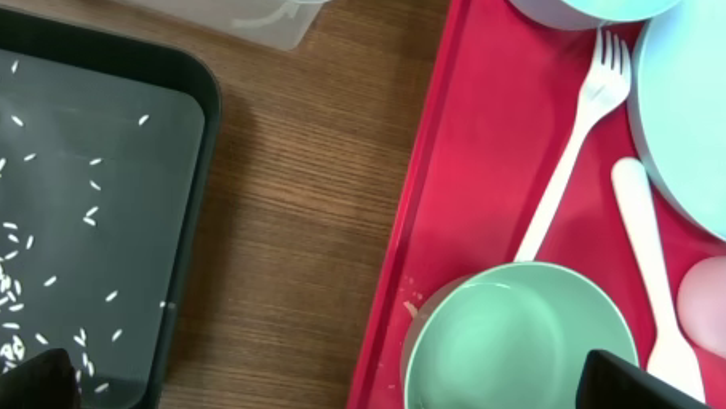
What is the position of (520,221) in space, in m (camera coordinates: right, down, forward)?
(0.089, 0.009, 0.302)

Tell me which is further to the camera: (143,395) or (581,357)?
(581,357)

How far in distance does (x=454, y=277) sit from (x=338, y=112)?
11.2 centimetres

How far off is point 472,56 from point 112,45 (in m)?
0.191

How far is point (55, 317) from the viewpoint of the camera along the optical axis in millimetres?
245

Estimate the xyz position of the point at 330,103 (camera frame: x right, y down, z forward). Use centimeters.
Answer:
(-1.8, -5.6, 28.3)

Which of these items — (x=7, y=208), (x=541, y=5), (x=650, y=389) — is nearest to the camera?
(x=650, y=389)

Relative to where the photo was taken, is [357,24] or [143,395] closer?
[143,395]

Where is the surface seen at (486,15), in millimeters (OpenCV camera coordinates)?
(71, -110, 302)

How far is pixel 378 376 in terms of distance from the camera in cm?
28.3

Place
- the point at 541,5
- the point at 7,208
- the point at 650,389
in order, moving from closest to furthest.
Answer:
the point at 650,389 → the point at 7,208 → the point at 541,5

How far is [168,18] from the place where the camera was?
0.864 feet

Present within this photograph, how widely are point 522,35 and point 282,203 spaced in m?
0.171

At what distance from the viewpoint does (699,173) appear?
12.90 inches

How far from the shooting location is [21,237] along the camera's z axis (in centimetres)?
24.2

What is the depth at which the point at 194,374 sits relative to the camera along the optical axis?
0.263 meters

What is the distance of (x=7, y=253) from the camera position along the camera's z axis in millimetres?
240

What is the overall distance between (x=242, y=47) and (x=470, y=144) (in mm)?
137

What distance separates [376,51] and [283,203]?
0.326ft

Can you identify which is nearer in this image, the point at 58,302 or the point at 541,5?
the point at 58,302

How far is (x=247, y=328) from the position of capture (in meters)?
0.270

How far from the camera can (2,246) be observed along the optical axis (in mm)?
239

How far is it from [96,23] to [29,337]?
0.160 meters
